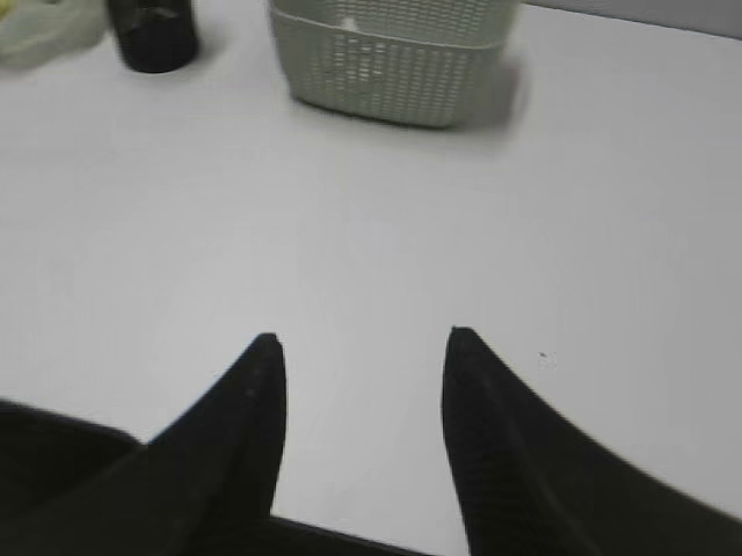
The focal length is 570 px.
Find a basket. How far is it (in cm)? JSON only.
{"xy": [388, 51], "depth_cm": 42.6}
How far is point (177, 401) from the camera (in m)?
0.34
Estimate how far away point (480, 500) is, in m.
0.09
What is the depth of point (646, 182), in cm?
47.0
